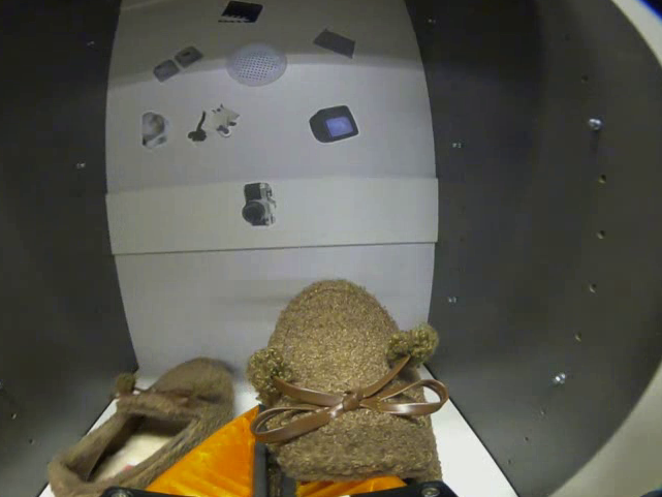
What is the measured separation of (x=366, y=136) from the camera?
1.058ft

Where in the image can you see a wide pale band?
(349, 214)

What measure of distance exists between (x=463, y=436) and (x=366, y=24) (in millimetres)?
481

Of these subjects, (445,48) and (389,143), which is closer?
(445,48)

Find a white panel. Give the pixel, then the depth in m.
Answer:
(370, 152), 0.325 m

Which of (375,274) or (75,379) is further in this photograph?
(375,274)

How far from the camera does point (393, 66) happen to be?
12.33 inches

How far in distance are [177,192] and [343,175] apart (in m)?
0.165

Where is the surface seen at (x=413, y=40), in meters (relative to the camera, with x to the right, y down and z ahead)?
(0.106, -0.271, 0.309)

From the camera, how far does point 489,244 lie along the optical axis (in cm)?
24.7

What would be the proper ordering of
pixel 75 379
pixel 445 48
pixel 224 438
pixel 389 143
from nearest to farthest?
pixel 224 438
pixel 75 379
pixel 445 48
pixel 389 143

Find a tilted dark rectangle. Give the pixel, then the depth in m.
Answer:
(335,42), 0.302 m

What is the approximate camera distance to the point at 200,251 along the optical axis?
317 mm

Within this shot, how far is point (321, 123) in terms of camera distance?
315 mm

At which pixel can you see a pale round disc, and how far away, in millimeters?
(257, 63), 296 millimeters

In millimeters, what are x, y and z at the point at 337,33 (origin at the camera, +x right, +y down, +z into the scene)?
(19, -271, 301)

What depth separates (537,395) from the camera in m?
0.168

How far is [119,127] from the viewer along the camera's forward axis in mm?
284

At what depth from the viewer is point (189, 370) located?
256 mm

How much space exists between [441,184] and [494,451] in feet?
0.930

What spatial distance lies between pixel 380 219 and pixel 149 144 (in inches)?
9.87

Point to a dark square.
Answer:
[241,11]
